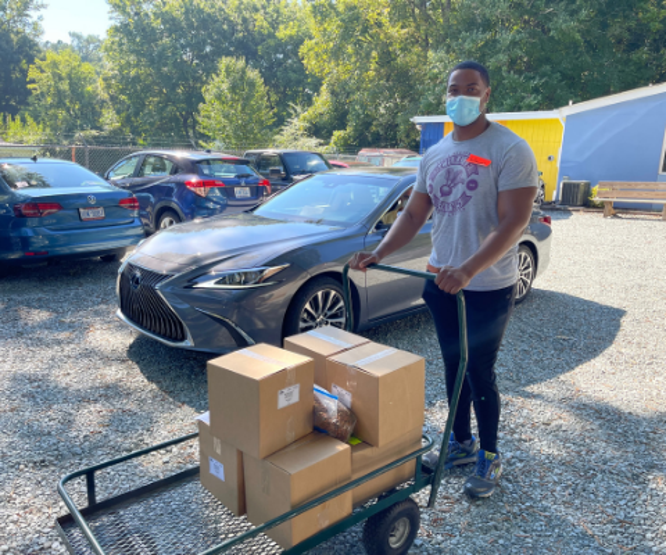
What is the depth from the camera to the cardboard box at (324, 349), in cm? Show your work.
Opposite edges: (356, 334), (315, 383)
True span across the line of sight ≈ 27.4 cm
Apparent span = sqrt((356 - 315)^2 + (383 - 334)^2) = 64 px
Focal length ≈ 570 px
Distance from the camera = focal length * true span / apparent span = 570 * 27.4 / 64 = 244.0 cm
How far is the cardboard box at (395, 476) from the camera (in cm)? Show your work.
Opposite edges: (420, 429), (353, 506)
True span across the line of sight ≈ 40.3 cm
Apparent span = sqrt((420 - 353)^2 + (506 - 429)^2) = 102 px
Distance from the camera = focal length * true span / apparent span = 570 * 40.3 / 102 = 225.2 cm
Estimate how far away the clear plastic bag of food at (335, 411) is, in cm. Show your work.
Opposite edges: (314, 385), (348, 442)
True span across the line of sight ≈ 25.3 cm
Apparent span = sqrt((348 - 314)^2 + (442 - 385)^2) = 66 px
Distance from the camera = focal length * true span / apparent span = 570 * 25.3 / 66 = 218.5 cm
